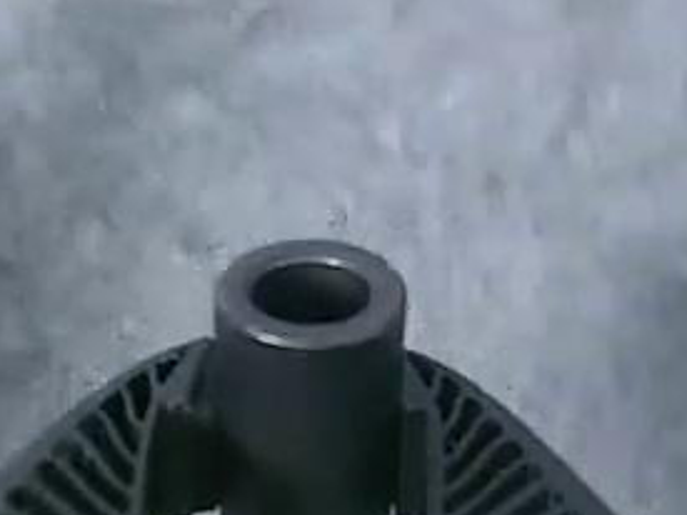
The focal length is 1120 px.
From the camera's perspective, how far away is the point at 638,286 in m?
0.225

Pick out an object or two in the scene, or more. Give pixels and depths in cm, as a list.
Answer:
- dark sleeve (306,338): 10.8 cm

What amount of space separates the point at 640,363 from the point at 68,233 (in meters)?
0.132

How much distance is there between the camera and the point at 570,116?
0.795 feet

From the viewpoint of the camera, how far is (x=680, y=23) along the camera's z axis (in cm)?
24.4

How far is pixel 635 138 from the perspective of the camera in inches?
9.32

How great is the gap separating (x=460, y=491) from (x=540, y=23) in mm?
169

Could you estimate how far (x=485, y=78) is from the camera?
0.251 m

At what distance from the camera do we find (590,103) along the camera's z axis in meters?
0.242

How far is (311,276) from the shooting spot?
0.123 metres

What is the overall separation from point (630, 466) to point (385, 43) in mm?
110

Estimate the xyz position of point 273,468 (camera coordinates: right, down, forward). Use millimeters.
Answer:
(-7, 21, 116)

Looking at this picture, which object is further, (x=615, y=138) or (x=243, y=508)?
(x=615, y=138)

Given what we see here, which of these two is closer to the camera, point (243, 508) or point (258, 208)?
point (243, 508)

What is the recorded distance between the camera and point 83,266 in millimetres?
259

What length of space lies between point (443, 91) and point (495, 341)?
0.060 metres

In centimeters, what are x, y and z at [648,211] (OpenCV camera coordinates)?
(6.3, -1.0, 23.0)

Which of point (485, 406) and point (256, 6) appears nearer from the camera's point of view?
point (485, 406)
